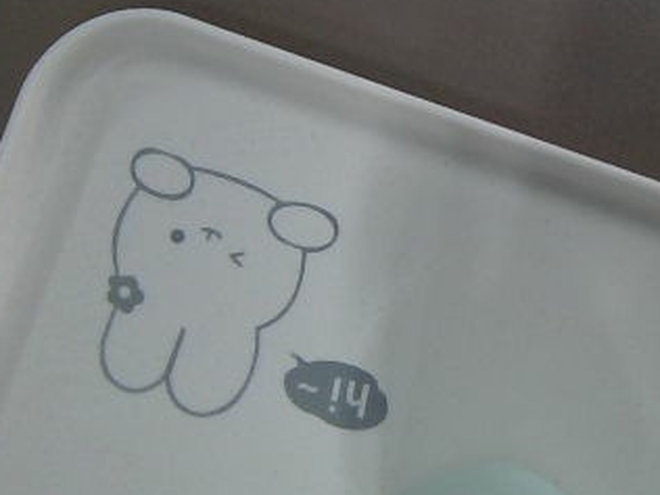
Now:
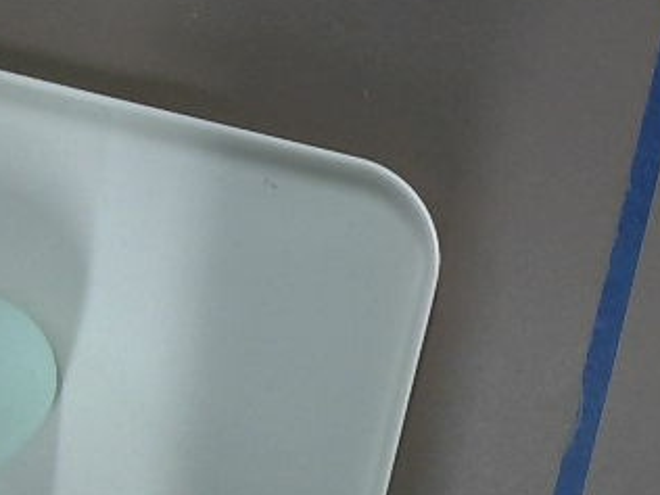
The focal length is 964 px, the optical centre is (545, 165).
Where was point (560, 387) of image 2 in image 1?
out of view
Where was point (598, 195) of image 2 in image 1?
out of view
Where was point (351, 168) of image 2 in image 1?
out of view
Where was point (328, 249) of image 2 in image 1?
out of view
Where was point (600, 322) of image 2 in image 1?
out of view
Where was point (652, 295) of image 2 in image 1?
out of view
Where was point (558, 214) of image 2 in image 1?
out of view
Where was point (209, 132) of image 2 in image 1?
out of view
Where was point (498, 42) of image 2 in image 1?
out of view
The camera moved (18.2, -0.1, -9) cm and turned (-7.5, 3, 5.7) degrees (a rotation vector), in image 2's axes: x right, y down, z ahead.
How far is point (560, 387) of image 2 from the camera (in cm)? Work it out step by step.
In image 1: out of view, so can't triangulate
Estimated depth ≈ 34.5 cm
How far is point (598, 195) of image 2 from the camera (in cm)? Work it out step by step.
In image 1: out of view, so can't triangulate
Estimated depth ≈ 34.0 cm
